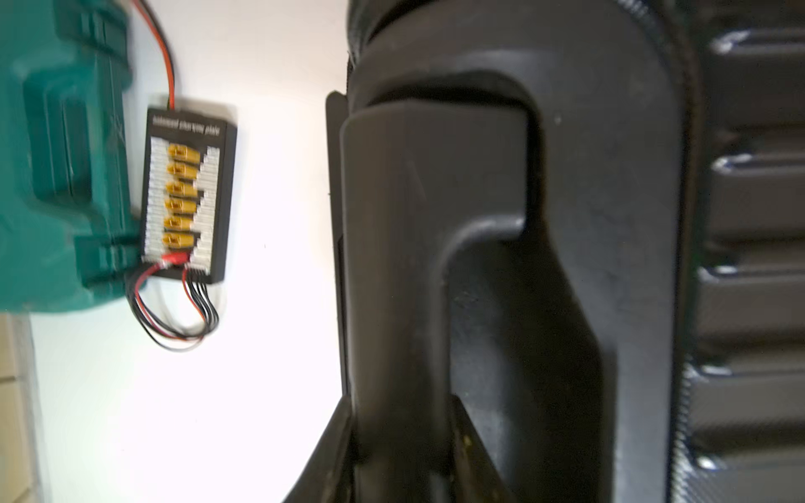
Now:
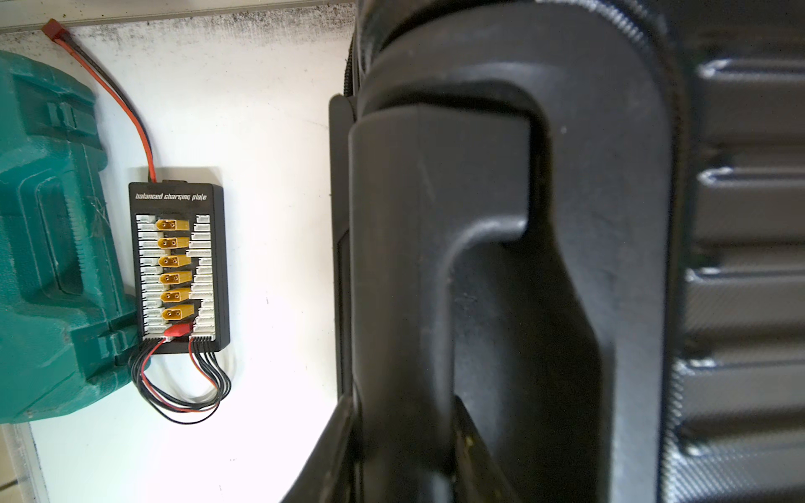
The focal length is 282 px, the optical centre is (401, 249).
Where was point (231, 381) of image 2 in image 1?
[219, 317]
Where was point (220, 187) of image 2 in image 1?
[234, 127]
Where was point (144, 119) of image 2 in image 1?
[171, 47]
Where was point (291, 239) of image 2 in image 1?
[296, 189]
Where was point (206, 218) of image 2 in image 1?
[217, 151]
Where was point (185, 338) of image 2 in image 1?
[181, 267]
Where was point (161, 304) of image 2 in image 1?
[163, 229]
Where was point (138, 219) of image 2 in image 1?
[153, 141]
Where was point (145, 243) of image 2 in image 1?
[155, 166]
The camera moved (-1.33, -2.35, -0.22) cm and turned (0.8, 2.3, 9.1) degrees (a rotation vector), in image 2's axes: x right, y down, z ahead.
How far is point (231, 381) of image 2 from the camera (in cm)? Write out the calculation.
Match in image 1: (219, 317)
Lens distortion: small, but non-square pixels can throw off triangulation
Depth ≈ 26.6 cm
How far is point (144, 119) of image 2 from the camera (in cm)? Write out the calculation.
Match in image 1: (171, 47)
Lens distortion: small, but non-square pixels can throw off triangulation
Depth ≈ 24.4 cm
